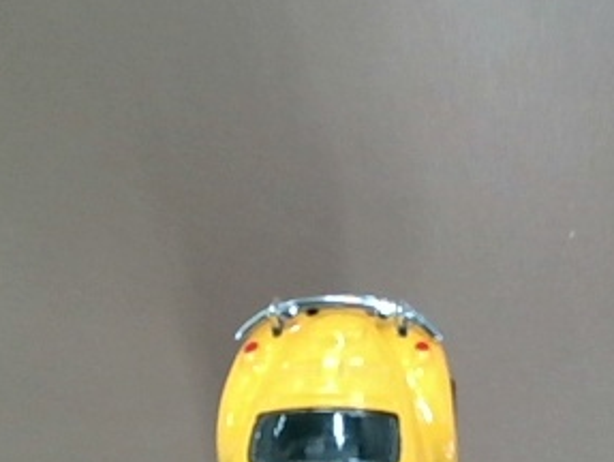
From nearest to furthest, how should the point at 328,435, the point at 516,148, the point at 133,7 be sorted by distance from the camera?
the point at 328,435, the point at 516,148, the point at 133,7

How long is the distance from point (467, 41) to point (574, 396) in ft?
0.383

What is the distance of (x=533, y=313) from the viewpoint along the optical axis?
0.252 metres

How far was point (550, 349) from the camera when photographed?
0.823 feet

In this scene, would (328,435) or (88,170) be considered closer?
(328,435)

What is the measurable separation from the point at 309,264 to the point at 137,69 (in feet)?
0.273

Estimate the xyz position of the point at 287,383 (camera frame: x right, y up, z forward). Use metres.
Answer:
(-0.003, -0.028, 0.150)

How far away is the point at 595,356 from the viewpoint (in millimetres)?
249

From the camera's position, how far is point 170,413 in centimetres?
26.6

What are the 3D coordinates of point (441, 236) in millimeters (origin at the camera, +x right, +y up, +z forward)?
(43, -2, 258)

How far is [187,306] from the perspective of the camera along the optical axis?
26.8 cm

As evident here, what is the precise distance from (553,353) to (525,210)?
46mm

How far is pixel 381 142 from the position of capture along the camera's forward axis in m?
0.263

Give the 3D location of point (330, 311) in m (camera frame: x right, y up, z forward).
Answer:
(0.005, -0.016, 0.161)

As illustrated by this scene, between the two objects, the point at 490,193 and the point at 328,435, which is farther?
the point at 490,193

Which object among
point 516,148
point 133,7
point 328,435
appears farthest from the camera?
point 133,7

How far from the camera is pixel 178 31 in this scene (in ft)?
0.901

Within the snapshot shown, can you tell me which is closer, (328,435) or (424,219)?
(328,435)

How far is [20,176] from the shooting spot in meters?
0.278

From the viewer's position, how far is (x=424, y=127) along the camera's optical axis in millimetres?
261

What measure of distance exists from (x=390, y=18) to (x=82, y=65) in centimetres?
10.0

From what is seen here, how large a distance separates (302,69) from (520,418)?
0.130m

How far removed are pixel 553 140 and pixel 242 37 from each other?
104mm
